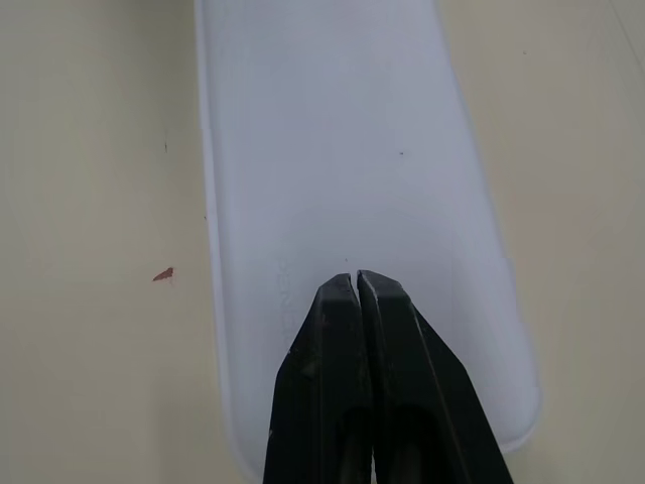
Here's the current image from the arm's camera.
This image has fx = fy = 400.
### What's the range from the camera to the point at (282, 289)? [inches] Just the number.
4.3

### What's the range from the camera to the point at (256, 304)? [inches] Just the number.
4.3

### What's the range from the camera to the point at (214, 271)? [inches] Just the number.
4.8

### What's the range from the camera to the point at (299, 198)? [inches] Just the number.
4.7

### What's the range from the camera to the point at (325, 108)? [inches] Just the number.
5.2

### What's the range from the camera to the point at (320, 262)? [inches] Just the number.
4.5

